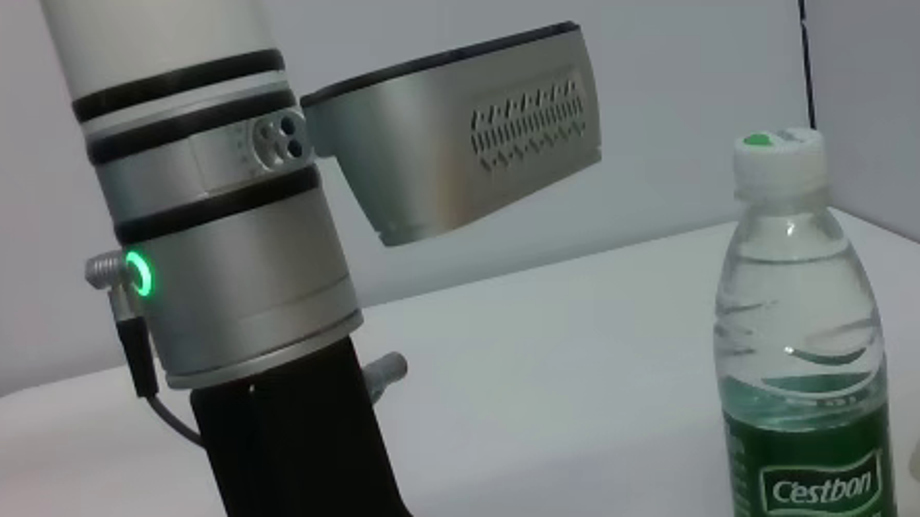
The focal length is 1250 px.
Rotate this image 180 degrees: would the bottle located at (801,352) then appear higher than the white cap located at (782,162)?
Yes.
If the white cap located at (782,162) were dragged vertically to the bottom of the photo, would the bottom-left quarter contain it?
No.
